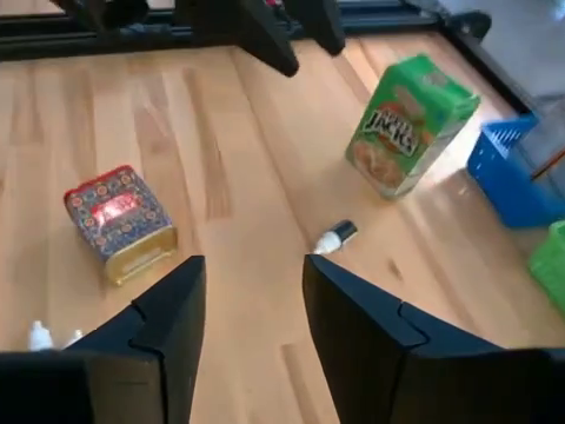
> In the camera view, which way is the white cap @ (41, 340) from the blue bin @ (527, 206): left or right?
Left
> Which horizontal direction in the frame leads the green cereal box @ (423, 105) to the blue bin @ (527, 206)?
Right
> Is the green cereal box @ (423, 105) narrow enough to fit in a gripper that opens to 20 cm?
Yep
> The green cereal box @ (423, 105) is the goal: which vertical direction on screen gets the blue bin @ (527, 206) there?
Up
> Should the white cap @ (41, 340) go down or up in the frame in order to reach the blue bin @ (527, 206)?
Up
